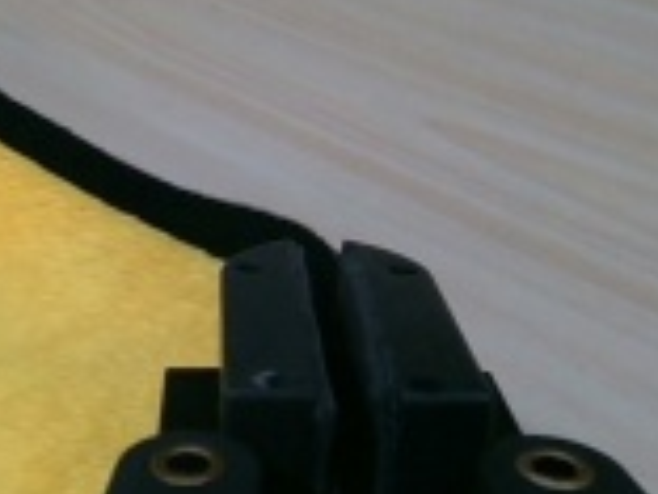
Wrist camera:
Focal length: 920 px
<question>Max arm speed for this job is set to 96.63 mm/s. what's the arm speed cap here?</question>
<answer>96.63 mm/s</answer>
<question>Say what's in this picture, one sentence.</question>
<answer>A black two-finger gripper is at the black edge of a yellow, fabric-like item on a pale wood-grain surface.</answer>
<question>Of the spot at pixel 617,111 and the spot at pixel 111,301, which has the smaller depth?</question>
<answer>Should be the spot at pixel 111,301.</answer>
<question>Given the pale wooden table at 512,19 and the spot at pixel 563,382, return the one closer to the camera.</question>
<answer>Looks like the spot at pixel 563,382.</answer>
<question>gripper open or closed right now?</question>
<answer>Nearly closed, narrow gap</answer>
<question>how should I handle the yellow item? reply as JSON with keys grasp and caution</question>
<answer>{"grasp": "pinch it by the black edge", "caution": "move slowly, it looks soft and may fold or drag"}</answer>
